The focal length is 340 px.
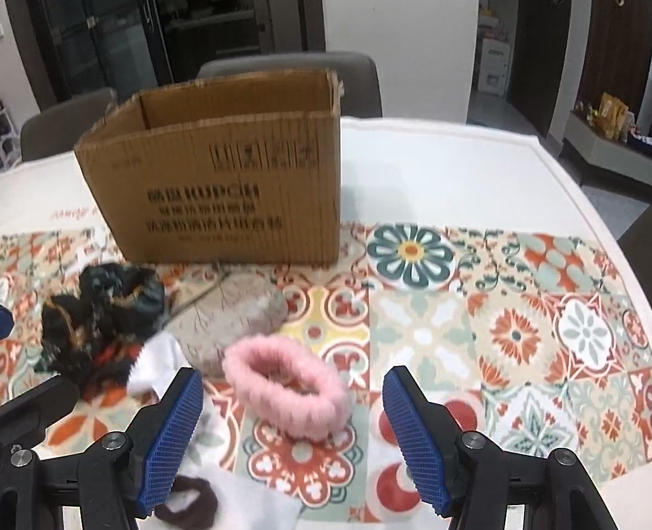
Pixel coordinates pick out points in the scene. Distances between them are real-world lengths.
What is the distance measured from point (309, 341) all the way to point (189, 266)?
0.154 metres

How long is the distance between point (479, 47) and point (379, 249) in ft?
11.033

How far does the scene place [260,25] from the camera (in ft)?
4.182

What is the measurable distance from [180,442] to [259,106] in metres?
0.352

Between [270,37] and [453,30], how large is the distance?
813mm

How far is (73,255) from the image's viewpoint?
0.357 meters

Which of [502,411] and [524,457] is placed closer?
[524,457]

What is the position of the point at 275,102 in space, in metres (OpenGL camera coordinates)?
(-0.052, 0.180, -0.346)

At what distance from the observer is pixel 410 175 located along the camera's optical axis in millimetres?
442

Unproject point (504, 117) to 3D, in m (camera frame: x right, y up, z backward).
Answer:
(1.568, 1.281, -2.478)

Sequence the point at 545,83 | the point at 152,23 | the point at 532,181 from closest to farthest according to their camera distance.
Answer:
the point at 532,181, the point at 152,23, the point at 545,83

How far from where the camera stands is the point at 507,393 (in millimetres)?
234

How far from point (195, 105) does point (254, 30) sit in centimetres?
307.3

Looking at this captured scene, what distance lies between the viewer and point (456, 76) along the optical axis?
1158 millimetres

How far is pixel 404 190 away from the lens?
418 mm

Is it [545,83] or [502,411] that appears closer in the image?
[502,411]

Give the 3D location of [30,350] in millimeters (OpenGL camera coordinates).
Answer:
(-317, -89, -257)

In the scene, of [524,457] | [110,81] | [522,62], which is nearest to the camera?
[524,457]

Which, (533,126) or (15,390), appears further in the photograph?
(533,126)

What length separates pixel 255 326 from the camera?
0.253m

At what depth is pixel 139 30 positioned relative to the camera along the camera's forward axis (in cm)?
112.9

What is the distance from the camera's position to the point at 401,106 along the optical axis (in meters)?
1.290

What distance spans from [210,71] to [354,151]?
363 mm
